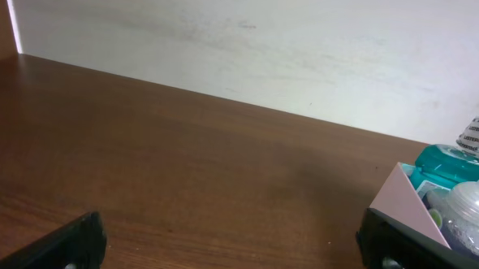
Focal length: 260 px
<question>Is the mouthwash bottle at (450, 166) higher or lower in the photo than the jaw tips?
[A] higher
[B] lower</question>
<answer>[A] higher</answer>
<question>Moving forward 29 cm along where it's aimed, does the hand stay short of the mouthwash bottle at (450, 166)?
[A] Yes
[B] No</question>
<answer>[B] No</answer>
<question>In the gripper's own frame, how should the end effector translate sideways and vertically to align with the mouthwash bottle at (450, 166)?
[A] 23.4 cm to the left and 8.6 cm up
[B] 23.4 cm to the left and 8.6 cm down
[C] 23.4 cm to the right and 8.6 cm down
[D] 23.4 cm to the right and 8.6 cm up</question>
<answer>[C] 23.4 cm to the right and 8.6 cm down</answer>
